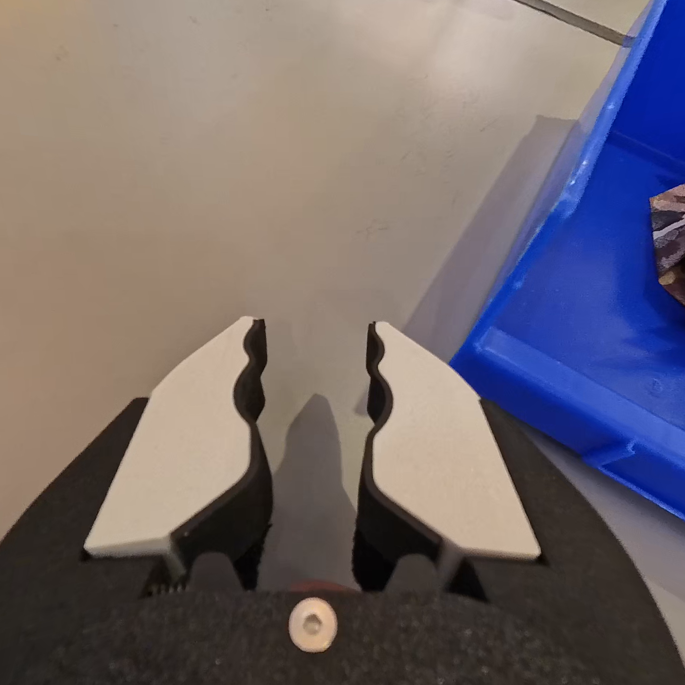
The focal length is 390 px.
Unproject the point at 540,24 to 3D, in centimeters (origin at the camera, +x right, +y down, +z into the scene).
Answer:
(18.4, -29.8, 39.1)

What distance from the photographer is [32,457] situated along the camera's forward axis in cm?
14.3

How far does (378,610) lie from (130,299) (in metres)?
0.180

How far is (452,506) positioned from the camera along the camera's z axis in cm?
6.9

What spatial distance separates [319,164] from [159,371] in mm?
164

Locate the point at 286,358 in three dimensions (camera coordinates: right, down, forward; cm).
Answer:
(-2.8, 0.8, 18.3)

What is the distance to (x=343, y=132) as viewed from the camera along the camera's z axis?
0.883ft

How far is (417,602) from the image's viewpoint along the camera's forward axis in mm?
51

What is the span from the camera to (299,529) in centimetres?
14.9

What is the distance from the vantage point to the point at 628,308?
23.2 centimetres

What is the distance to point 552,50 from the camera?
1.213 ft

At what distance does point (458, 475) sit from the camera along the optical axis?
0.244 ft

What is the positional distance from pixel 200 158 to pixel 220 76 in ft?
0.278

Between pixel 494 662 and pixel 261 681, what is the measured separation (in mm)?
28

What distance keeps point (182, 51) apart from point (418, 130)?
0.592 ft

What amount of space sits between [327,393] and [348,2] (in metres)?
0.366

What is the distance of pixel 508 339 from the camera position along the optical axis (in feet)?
0.480

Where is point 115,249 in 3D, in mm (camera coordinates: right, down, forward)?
(-118, -48, 195)
